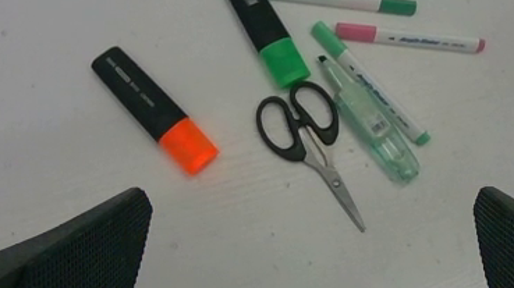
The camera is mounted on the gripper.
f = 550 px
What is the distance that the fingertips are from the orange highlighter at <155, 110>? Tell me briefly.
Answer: My estimate: 0.245 m.
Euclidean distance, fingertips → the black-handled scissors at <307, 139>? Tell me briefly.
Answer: Around 0.245 m to the black-handled scissors at <307, 139>.
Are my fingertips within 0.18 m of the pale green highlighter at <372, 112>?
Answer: No
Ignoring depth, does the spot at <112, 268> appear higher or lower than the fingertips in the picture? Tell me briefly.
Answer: The spot at <112, 268> is lower in the picture.
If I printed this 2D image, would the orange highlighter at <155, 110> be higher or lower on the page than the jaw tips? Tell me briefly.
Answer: The orange highlighter at <155, 110> is higher in the 2D image.
